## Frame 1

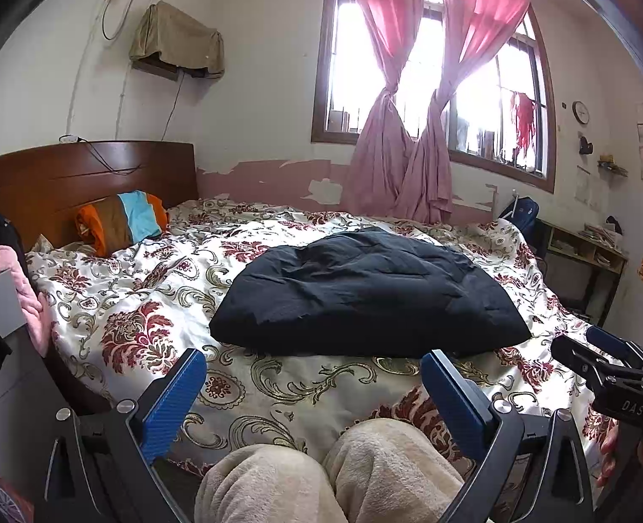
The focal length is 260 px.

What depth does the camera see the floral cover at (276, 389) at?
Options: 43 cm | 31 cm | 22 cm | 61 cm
31 cm

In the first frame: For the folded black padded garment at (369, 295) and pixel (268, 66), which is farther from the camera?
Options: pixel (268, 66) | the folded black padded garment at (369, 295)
pixel (268, 66)

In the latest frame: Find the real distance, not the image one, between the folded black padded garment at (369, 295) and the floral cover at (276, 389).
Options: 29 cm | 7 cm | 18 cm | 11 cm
18 cm

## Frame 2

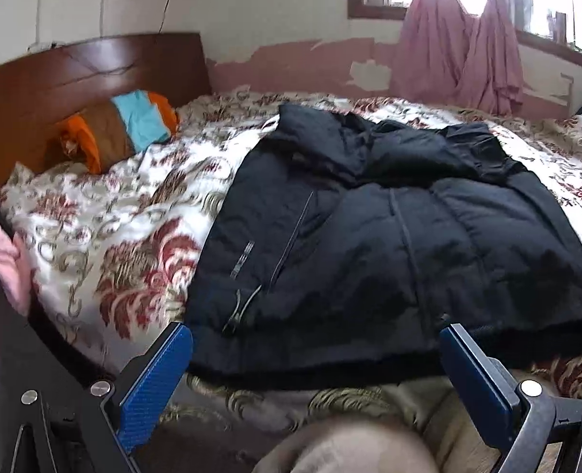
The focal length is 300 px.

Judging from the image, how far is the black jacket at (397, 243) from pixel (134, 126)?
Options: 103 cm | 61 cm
103 cm

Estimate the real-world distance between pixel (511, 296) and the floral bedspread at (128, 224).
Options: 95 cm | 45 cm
45 cm

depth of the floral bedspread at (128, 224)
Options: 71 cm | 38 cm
38 cm

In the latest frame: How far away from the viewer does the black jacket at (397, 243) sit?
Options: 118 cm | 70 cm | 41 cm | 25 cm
25 cm

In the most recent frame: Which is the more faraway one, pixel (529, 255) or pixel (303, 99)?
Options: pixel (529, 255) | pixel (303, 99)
pixel (303, 99)

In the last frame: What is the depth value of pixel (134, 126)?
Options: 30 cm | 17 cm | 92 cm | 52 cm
92 cm

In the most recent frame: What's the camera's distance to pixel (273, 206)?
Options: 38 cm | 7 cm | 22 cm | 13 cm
38 cm

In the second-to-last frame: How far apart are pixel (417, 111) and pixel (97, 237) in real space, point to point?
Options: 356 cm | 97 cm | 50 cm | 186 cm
186 cm

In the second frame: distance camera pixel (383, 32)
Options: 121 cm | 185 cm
121 cm

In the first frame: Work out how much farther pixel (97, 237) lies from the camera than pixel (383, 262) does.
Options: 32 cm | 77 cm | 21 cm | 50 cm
32 cm

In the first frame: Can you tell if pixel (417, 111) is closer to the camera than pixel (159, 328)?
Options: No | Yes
No

